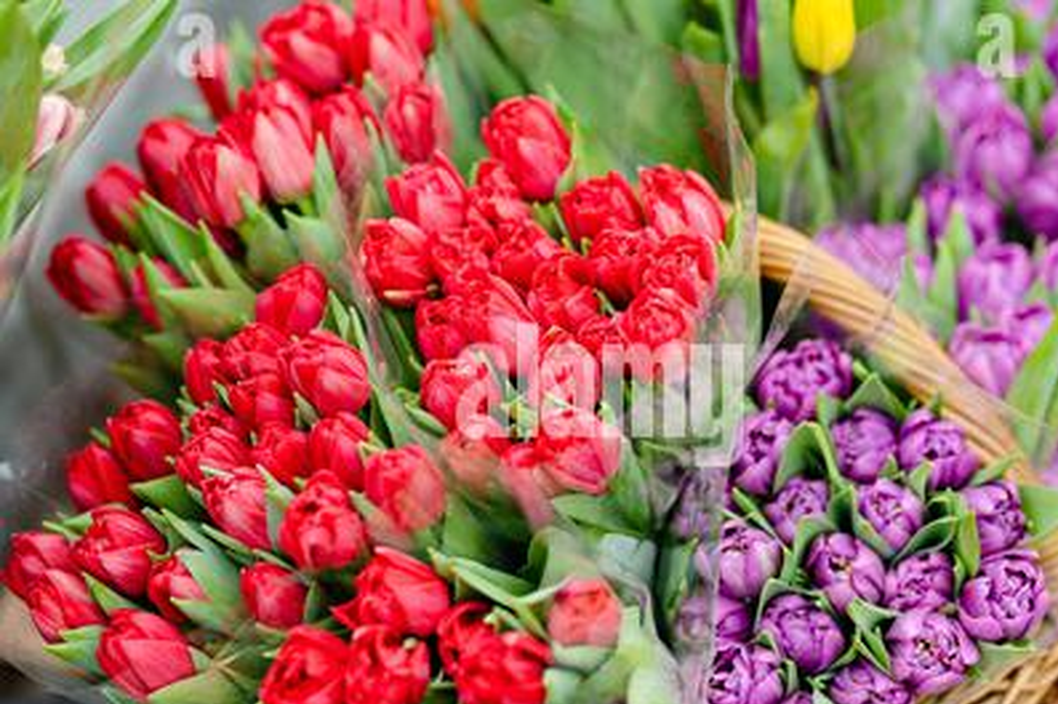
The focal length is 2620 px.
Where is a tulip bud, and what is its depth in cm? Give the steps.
Pixel: (529, 145)
Opposite edges: (510, 100), (552, 198)
Size in pixels = √((552 − 510)² + (198 − 100)²) = 107 px
Physical size ≈ 5.7 cm
Distance from the camera = focal length × physical size / size in pixels = 2620 × 5.7 / 107 = 139.6 cm
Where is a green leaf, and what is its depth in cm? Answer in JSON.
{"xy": [1051, 508], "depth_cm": 135.7}
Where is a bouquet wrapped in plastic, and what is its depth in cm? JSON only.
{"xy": [851, 566], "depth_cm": 133.3}
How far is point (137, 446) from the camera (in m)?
1.359
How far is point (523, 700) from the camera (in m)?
1.221
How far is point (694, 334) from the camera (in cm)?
127.6
